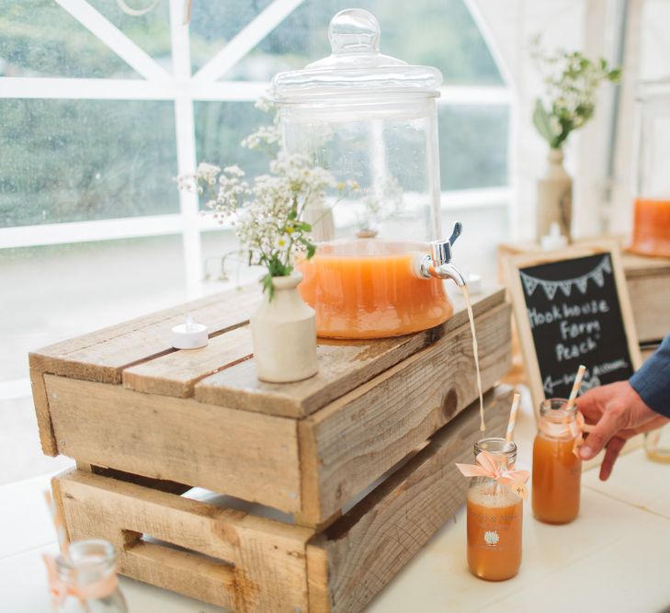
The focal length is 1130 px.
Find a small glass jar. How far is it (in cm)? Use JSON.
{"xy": [494, 518], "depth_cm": 110.9}
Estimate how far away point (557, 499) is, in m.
1.232
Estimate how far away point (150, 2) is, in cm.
136.7
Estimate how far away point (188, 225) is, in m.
1.497
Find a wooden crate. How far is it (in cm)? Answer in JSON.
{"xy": [255, 416], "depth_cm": 99.9}
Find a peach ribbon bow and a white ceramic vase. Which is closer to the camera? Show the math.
Peach ribbon bow: at (496, 472), depth ≈ 111.1 cm
White ceramic vase: at (284, 334), depth ≈ 100.7 cm
Depths: 100.7 < 111.1
Closer: white ceramic vase
